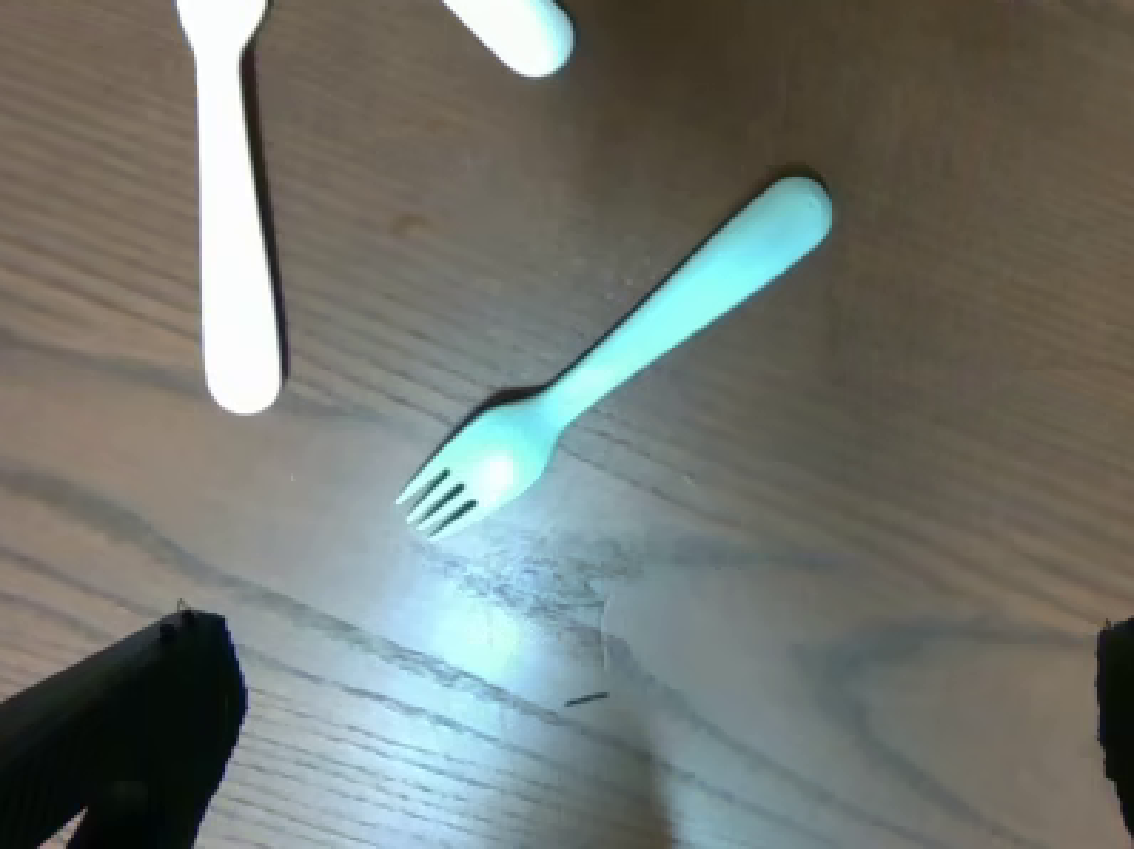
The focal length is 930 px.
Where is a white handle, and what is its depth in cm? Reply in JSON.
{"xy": [508, 9], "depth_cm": 26.8}
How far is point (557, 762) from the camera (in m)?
0.296
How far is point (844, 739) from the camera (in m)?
0.297
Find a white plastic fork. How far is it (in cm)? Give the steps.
Position in the image: (488, 465)
Edge pixels: (410, 524), (824, 193)
Size in the image = sqrt((824 - 410)**2 + (524 - 193)**2) = 530 px
Actual size ~ 16.1 cm
Distance = focal length * actual size / size in the image = 930 * 16.1 / 530 = 28.3 cm
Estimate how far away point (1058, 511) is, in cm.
29.1
